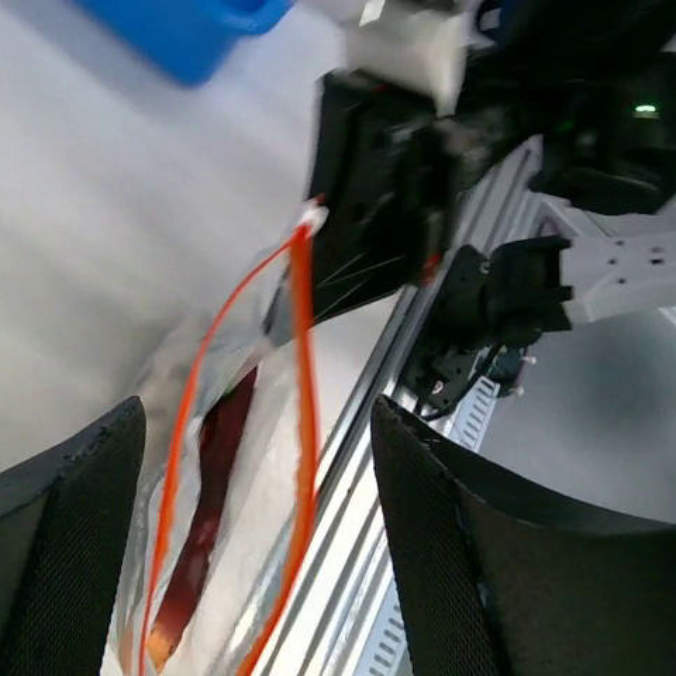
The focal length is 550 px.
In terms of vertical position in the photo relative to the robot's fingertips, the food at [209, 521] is further down.
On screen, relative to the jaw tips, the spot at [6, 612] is lower.
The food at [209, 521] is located 302 millimeters from the end effector's fingertips.
